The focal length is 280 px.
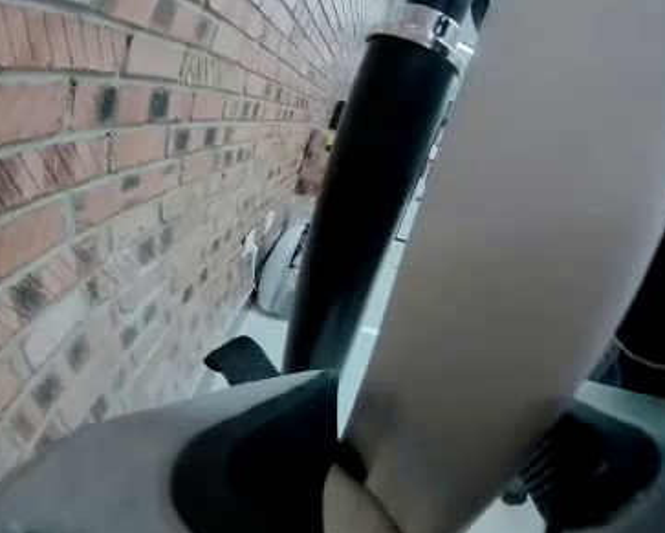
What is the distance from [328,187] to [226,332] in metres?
1.08

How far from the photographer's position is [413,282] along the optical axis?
64 mm

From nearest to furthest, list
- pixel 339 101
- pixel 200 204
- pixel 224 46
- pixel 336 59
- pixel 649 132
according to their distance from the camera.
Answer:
pixel 649 132 < pixel 224 46 < pixel 200 204 < pixel 336 59 < pixel 339 101

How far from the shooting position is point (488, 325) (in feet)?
0.17

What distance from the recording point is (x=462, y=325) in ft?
0.18

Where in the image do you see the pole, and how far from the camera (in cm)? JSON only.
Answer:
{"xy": [374, 202], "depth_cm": 13.3}

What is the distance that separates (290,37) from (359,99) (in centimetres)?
79.9

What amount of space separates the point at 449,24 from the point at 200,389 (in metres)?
1.09

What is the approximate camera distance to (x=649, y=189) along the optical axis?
0.03 m

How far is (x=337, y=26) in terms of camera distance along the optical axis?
1.02 meters

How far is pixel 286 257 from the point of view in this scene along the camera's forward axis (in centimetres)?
122.8

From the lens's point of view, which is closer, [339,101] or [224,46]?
[224,46]

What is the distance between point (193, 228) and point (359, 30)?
1.73m

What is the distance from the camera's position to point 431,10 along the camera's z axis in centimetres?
9.2

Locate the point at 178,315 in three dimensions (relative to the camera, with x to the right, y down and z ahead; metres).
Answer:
(-0.375, 0.119, 0.678)

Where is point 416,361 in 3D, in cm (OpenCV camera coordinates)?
(2.0, 2.4, 6.5)

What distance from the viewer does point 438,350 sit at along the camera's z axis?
6.1cm

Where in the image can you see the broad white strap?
(557,182)
